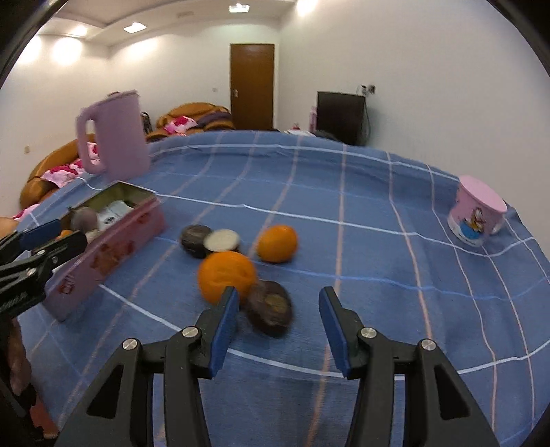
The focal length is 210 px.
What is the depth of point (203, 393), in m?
0.104
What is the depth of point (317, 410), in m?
0.098
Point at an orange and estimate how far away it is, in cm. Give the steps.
Pixel: (224, 269)
Edge pixels: (197, 278), (256, 276)
Apparent size = sqrt((256 - 197)^2 + (278 - 276)^2) = 59 px
Real size: about 4.6 cm
Distance from the camera = focal length * real size / apparent size = 210 * 4.6 / 59 = 16.4 cm
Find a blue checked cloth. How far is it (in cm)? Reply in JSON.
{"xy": [367, 213], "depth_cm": 28.0}
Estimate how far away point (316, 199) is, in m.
0.306
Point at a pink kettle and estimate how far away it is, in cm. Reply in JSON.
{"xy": [123, 151], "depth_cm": 35.8}
